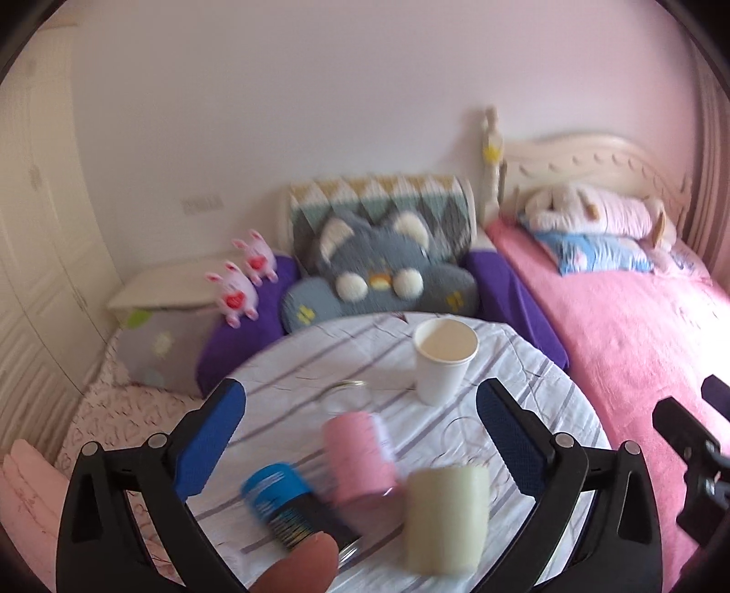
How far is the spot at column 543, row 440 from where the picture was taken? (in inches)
Along the camera's viewing axis, the spot at column 543, row 440 is 2.6 inches out.
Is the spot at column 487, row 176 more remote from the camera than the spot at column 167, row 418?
yes
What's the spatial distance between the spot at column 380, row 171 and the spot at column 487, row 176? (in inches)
Going straight from the spot at column 380, row 171 to the spot at column 487, row 176 covers 17.8 inches.
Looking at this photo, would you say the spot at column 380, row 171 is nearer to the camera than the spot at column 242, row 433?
no
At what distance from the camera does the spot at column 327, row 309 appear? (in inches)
The spot at column 327, row 309 has a depth from the camera of 35.1 inches.
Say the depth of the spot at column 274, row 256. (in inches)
The camera is separated from the spot at column 274, row 256 by 39.4 inches.
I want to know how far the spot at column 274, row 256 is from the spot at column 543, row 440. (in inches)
The direct distance between the spot at column 274, row 256 and the spot at column 543, row 440 works out to 40.4 inches.
